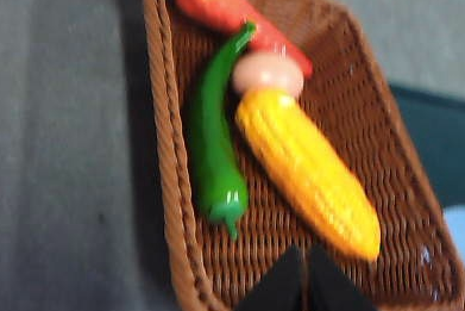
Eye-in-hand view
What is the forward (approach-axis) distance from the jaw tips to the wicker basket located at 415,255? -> 212 millimetres
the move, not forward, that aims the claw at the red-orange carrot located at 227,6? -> left: 59 millimetres and up: 16 millimetres
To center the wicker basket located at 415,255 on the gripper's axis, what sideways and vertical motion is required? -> right: 75 millimetres and down: 140 millimetres
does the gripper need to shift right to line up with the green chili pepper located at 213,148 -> no
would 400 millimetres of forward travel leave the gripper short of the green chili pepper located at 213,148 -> no
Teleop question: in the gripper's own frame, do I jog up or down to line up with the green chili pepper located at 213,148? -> down
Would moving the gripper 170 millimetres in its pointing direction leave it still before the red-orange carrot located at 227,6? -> yes
